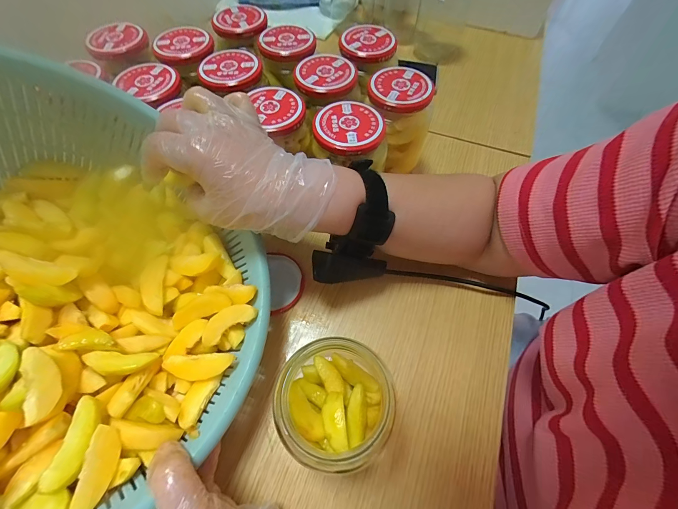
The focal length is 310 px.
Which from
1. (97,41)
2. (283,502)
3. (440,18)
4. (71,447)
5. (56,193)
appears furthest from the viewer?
(440,18)

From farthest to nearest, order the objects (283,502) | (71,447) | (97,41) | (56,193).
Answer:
1. (97,41)
2. (56,193)
3. (283,502)
4. (71,447)

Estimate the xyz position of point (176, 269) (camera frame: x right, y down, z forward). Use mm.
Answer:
(-146, 14, 277)

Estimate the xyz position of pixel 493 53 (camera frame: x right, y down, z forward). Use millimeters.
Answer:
(303, -394, 601)

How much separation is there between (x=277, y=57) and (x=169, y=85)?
0.127 meters

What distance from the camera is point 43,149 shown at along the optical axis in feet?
0.884

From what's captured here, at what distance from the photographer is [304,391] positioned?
25.5 cm

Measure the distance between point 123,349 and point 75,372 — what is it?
0.031 metres

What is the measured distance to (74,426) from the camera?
192 mm

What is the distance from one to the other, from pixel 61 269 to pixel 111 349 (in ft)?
0.246

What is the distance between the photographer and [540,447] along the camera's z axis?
266 millimetres

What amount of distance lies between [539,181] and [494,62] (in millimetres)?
473

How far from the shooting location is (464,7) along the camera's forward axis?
527mm

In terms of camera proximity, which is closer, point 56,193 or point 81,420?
point 81,420

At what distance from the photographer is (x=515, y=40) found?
0.608 meters

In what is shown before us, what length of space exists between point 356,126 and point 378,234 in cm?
11.2

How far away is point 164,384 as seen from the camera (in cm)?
24.7

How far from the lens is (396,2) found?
2.010 feet

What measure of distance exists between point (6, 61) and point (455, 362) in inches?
16.86

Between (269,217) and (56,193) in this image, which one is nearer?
(269,217)

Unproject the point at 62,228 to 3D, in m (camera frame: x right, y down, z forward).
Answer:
(-0.223, -0.021, 0.247)

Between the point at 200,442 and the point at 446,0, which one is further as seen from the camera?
the point at 446,0

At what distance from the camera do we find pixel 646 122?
21.5cm
